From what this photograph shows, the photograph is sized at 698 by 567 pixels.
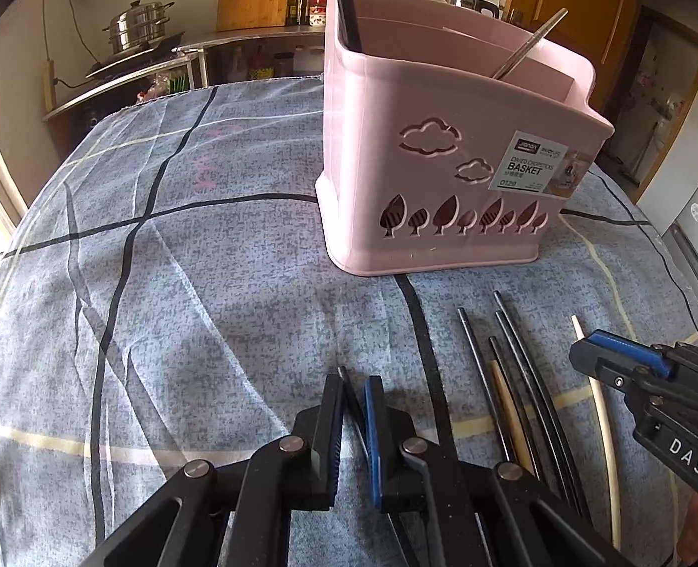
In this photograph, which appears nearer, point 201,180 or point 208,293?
point 208,293

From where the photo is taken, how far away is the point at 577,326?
15.0 centimetres

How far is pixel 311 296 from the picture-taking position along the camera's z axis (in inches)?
5.82

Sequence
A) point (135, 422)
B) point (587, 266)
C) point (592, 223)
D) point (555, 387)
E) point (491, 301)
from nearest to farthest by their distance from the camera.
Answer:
point (135, 422)
point (555, 387)
point (491, 301)
point (587, 266)
point (592, 223)

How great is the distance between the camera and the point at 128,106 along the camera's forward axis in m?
0.851

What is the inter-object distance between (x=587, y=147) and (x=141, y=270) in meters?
0.256

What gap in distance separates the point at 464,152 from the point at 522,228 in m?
0.077

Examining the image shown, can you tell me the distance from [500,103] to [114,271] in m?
0.218

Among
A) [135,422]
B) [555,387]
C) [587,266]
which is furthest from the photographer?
[587,266]

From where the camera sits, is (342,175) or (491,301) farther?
(491,301)

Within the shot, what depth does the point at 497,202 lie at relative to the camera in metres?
0.142

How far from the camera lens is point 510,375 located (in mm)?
130

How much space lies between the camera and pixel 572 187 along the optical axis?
0.447 ft

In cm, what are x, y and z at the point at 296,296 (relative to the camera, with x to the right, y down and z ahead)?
(-2.6, 0.6, 14.8)

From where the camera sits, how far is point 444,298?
154 millimetres

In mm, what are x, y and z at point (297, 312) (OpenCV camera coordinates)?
(-24, 13, 142)

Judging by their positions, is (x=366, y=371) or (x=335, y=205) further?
(x=335, y=205)

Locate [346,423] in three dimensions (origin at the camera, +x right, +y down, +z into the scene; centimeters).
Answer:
(-0.1, 5.6, 11.4)

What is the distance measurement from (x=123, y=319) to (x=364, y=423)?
5.28 inches

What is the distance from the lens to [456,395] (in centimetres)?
12.3

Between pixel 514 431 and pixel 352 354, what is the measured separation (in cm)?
8.3

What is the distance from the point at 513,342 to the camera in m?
0.140

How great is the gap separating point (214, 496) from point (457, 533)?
60mm
